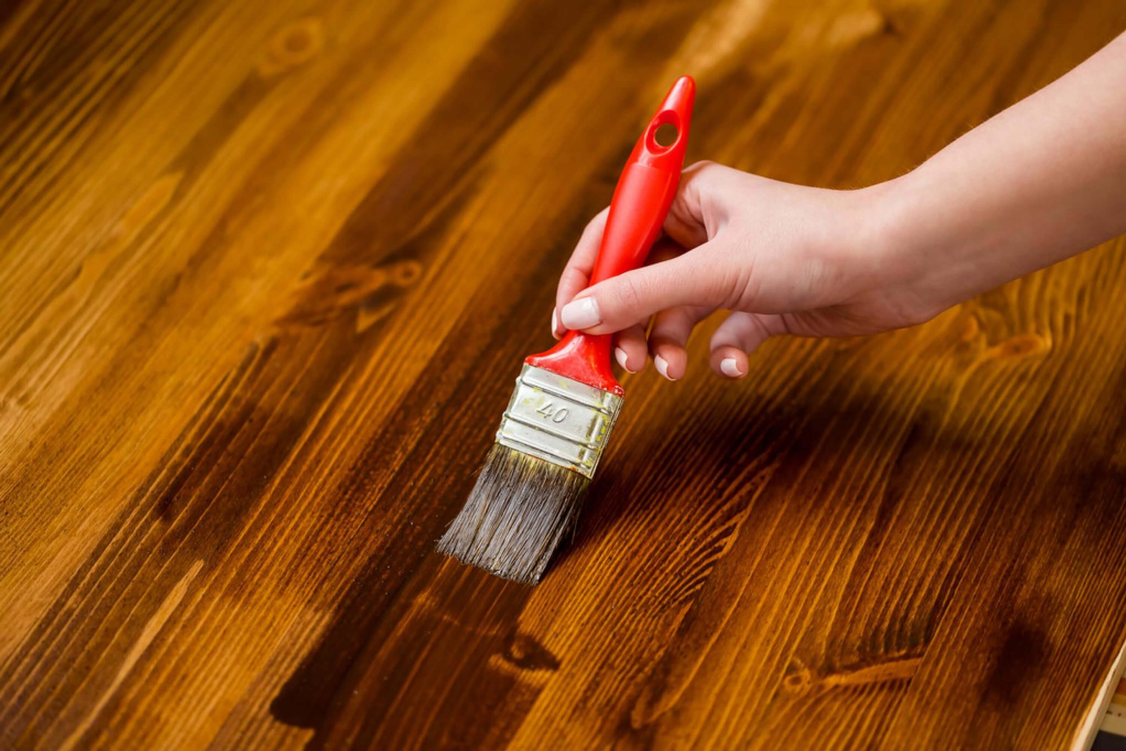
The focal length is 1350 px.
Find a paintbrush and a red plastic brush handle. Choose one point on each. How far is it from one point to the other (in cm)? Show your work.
Paintbrush: at (569, 386), depth ≈ 51.1 cm
Red plastic brush handle: at (628, 231), depth ≈ 51.7 cm
Difference in the image plane ≈ 6.4 cm
Depth difference = 51.7 - 51.1 = 0.6 cm
Total distance = √(difference in the image plane² + depth difference²) = √(6.4² + 0.6²) = 6.4 cm
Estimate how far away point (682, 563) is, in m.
0.523
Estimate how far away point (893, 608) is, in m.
0.519
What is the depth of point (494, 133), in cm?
62.7
